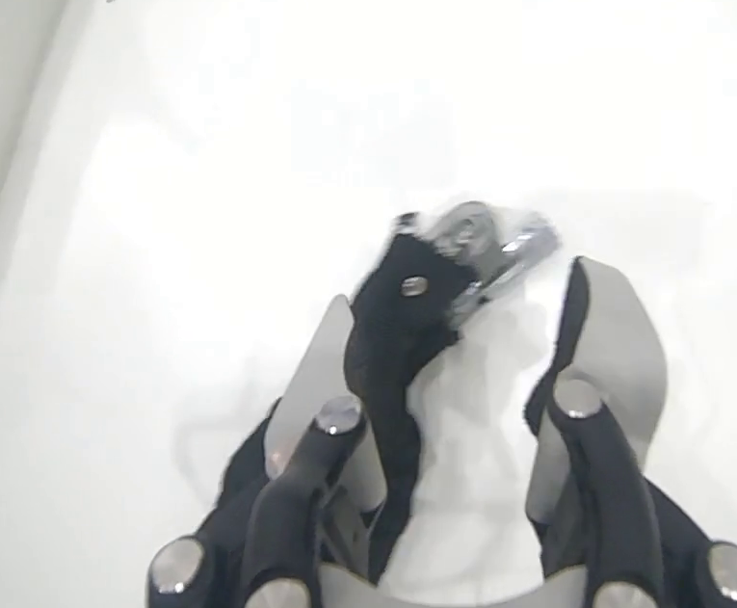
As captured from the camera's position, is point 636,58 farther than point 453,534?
No

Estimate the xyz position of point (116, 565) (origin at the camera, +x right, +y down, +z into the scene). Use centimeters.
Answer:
(-11.9, 12.4, 23.6)

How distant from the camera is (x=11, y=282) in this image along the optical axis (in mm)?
232

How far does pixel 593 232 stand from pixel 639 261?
0.022 metres

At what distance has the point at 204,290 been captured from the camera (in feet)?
0.692

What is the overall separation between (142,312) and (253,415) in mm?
66

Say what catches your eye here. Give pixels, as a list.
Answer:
- lock (405, 355)

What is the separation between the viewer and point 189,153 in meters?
0.205

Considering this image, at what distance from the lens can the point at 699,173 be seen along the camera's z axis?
159mm

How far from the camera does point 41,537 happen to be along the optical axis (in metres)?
0.246

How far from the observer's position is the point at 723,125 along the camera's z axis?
0.508 feet

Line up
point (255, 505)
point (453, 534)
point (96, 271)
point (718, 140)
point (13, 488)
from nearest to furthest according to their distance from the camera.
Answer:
point (255, 505)
point (718, 140)
point (453, 534)
point (96, 271)
point (13, 488)

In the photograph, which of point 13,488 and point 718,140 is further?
point 13,488

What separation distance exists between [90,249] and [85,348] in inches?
1.74

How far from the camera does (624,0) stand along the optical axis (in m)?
0.159

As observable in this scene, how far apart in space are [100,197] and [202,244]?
1.95 inches

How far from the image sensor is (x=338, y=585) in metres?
0.065

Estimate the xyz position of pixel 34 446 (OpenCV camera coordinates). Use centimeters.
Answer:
(-15.6, 6.7, 24.0)
